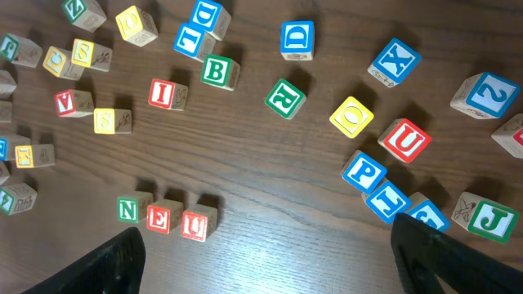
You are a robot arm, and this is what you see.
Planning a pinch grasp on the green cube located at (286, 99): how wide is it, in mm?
Just about 32 mm.

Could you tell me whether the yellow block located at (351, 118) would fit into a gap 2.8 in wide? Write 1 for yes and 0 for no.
1

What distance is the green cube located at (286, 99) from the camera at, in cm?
Depth: 26.1 cm.

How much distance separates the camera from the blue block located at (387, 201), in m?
It's roughly 0.243 m from the lens.

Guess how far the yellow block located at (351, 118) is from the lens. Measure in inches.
9.7 in.

